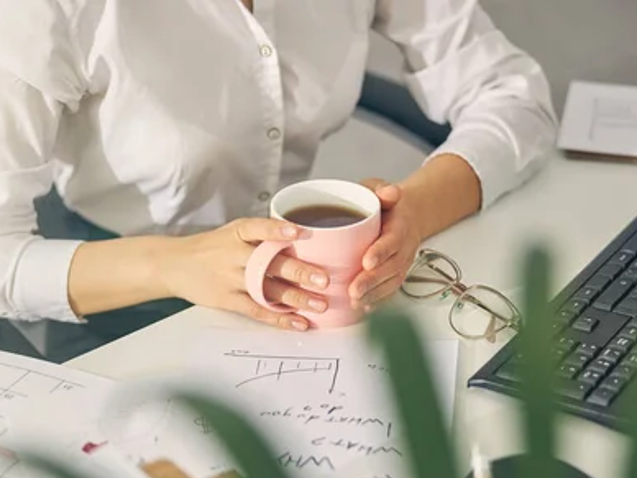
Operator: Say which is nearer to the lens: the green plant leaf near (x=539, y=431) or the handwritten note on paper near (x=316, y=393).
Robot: the green plant leaf
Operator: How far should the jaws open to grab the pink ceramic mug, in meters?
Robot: 0.1 meters
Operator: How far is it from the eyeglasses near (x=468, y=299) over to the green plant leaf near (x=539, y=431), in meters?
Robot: 0.6 meters
